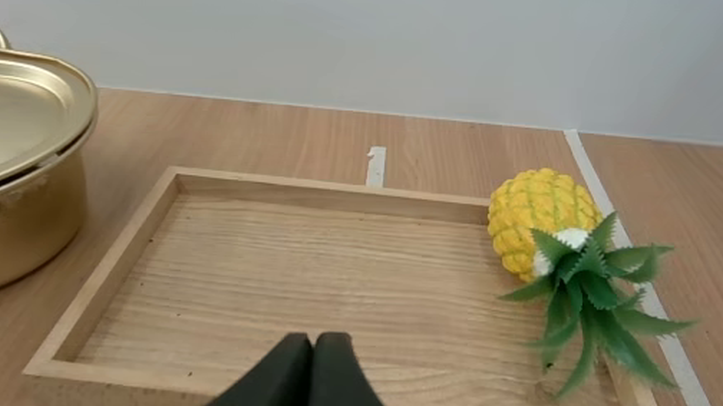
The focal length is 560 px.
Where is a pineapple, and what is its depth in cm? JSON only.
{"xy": [535, 217], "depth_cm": 27.5}
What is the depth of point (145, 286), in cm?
28.5
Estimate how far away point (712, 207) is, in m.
0.40
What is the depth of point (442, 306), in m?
0.29
